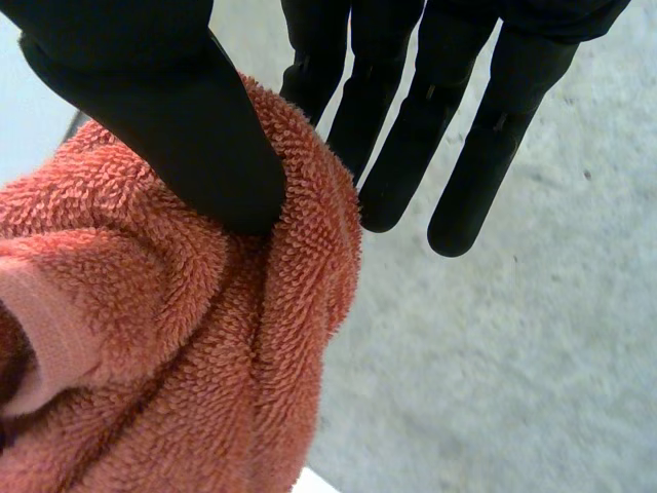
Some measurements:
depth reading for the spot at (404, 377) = 61.4 centimeters.
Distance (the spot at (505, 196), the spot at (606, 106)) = 18.2 centimeters.
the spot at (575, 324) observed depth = 54.9 centimeters.
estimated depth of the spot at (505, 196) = 60.1 centimeters.
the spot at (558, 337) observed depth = 55.4 centimeters.
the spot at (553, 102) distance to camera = 59.0 centimeters.
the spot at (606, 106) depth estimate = 56.6 centimeters.
